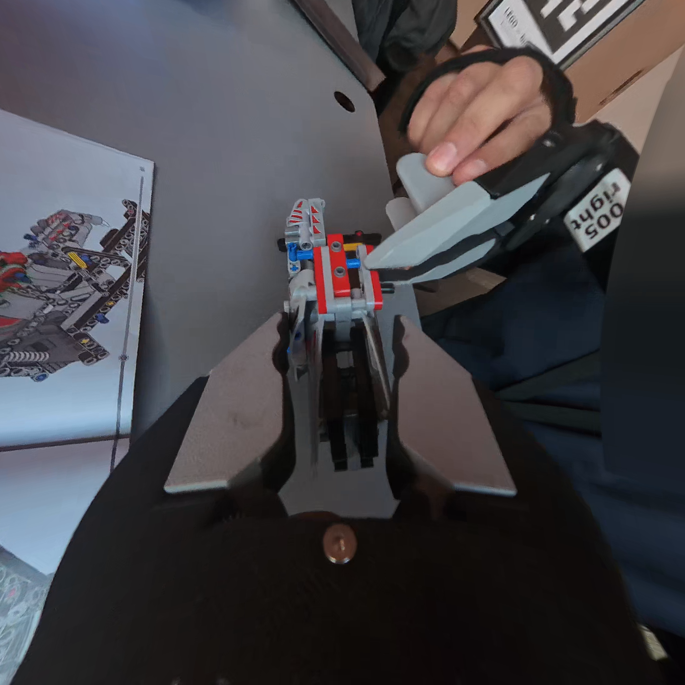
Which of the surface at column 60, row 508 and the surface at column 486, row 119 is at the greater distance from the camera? The farther one is the surface at column 486, row 119.
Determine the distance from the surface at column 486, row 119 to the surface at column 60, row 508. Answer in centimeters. The distance is about 25.7 cm.
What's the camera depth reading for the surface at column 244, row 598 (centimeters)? About 4.4 cm from the camera.
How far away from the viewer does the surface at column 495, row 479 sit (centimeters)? Close to 6.4 cm.
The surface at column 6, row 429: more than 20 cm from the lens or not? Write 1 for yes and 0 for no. 0
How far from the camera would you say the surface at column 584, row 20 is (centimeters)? About 65.5 cm.
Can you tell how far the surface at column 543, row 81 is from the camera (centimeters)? Approximately 16.1 cm.
